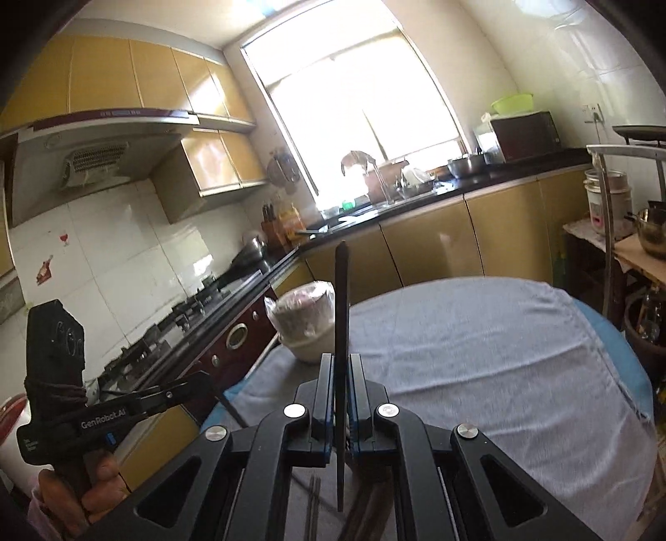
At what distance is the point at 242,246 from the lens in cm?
173.7

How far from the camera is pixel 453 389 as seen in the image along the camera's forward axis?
1.174 feet

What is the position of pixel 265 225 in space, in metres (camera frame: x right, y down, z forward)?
(-0.515, -0.490, 1.742)

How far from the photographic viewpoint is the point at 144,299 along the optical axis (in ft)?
3.180

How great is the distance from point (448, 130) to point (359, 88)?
688 millimetres

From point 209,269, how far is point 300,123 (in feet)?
4.001

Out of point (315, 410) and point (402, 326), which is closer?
point (315, 410)

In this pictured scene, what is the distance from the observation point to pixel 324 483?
297mm

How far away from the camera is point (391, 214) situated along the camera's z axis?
44.42 inches

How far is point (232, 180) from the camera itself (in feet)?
4.370

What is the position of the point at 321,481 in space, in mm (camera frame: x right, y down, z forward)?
(-23, 275, 301)

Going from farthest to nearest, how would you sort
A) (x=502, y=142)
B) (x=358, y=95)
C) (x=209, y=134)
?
1. (x=358, y=95)
2. (x=209, y=134)
3. (x=502, y=142)

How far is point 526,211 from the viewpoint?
929mm

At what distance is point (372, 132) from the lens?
1497 millimetres

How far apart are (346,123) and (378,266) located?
1095 millimetres

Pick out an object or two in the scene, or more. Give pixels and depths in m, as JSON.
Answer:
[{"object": "stove", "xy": [179, 320], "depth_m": 0.730}]

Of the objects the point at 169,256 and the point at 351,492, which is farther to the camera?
the point at 169,256

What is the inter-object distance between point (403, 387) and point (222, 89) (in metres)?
1.980
